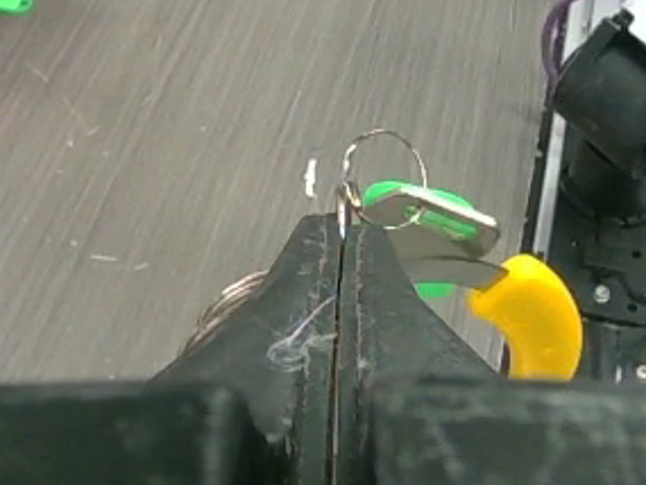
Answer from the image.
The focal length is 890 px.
Is point (619, 91) farther from the camera than point (96, 89)? Write 1 for yes and 0 for no.
=> 0
Find the distance between point (150, 60) and point (581, 275). Use centimetres. Tell me briefly.
=> The distance separating point (150, 60) and point (581, 275) is roughly 36.2 cm.
How far does point (64, 372) lie from the point of view of this shot? Use centimetres. Tell me briefly.
=> Seen from the camera, point (64, 372) lies at a depth of 55.3 cm.
